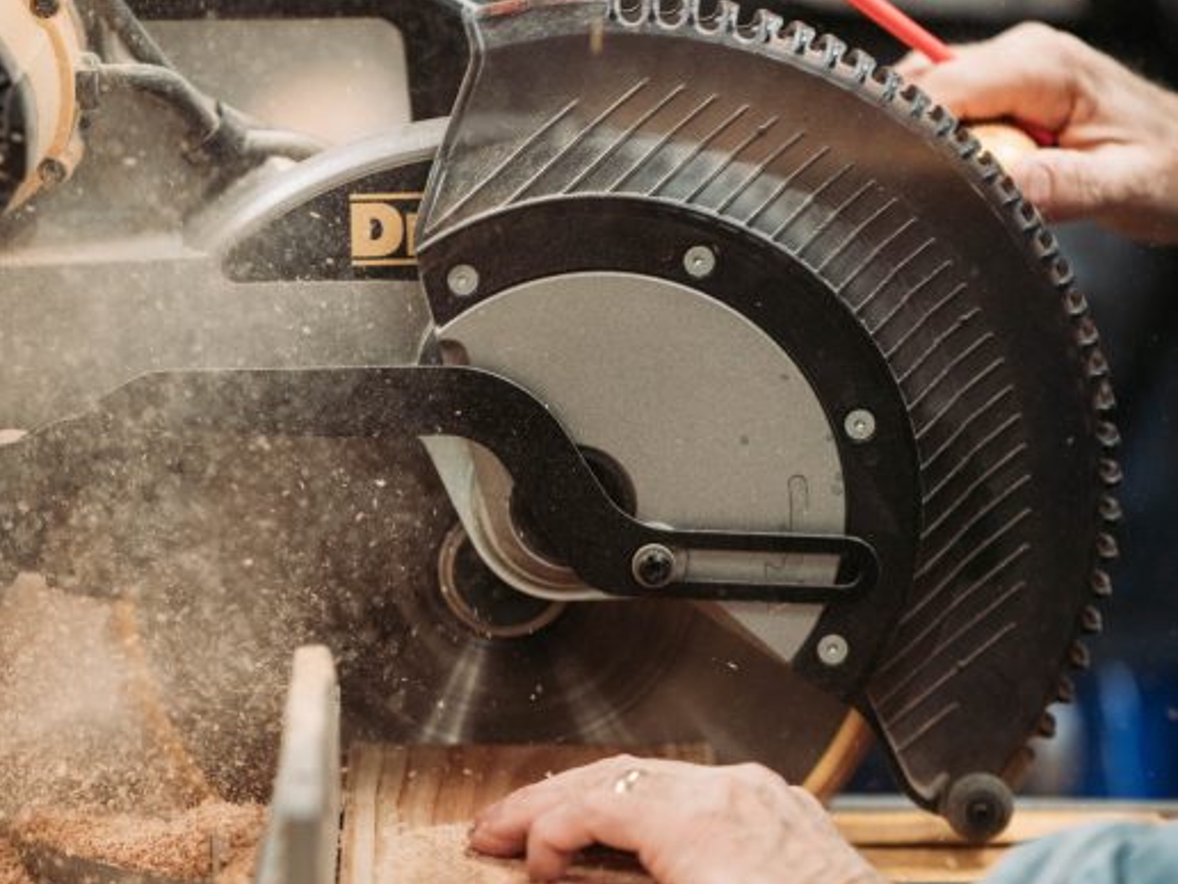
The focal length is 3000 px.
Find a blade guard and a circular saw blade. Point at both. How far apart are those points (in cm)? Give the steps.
Blade guard: pixel (870, 272), depth: about 105.6 cm
Circular saw blade: pixel (396, 617), depth: about 108.2 cm
Difference across the image: about 20.7 cm
Depth difference = 108.2 - 105.6 = 2.6 cm
Total distance = sqrt(difference across the image^2 + depth difference^2) = sqrt(20.7^2 + 2.6^2) = 20.9 cm
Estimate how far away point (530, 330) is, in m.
1.043
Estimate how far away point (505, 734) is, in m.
1.097
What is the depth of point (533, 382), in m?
1.045
